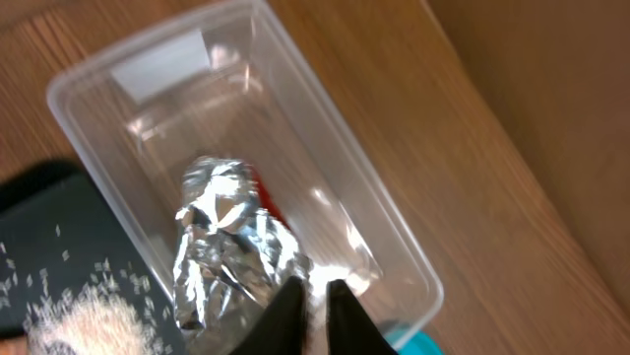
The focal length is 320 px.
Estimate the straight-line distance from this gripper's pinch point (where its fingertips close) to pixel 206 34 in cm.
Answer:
25.2

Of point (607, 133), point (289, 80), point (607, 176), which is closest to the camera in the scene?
point (289, 80)

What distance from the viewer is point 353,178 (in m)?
0.30

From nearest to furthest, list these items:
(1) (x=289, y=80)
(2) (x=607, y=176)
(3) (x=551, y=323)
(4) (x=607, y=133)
(1) (x=289, y=80) → (4) (x=607, y=133) → (2) (x=607, y=176) → (3) (x=551, y=323)

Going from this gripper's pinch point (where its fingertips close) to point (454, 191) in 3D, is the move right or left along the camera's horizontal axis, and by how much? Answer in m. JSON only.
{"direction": "right", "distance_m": 0.172}

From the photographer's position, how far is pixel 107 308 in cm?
30.3

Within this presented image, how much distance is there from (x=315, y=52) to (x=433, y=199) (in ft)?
0.74

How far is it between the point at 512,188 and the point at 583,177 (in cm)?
7.4

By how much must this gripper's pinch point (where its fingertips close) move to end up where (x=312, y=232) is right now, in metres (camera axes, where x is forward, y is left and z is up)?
(0.259, 0.003, -0.026)

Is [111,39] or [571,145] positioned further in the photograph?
[571,145]

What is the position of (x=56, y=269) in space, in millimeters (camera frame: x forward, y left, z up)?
(297, 244, -86)

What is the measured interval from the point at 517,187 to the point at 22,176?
21.86 inches

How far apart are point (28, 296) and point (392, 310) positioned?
36.1cm

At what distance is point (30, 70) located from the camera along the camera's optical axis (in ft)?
1.03

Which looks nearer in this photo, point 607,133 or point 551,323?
point 607,133

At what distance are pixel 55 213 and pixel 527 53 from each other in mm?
518

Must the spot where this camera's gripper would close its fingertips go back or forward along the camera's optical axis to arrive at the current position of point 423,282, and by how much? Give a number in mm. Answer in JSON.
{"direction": "forward", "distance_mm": 187}

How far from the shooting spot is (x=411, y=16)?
412 mm

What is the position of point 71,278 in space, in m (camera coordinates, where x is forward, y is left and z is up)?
(0.299, 0.232, -0.095)

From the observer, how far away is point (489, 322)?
1.271 ft

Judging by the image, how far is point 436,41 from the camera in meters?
0.41

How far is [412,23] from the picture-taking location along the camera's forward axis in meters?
0.41

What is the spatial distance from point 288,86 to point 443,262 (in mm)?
272

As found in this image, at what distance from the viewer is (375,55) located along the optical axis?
1.294 feet

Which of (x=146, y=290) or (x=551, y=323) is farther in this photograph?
(x=551, y=323)

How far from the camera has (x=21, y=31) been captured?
1.036ft

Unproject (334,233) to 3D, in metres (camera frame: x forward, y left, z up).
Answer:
(0.360, -0.020, -0.061)
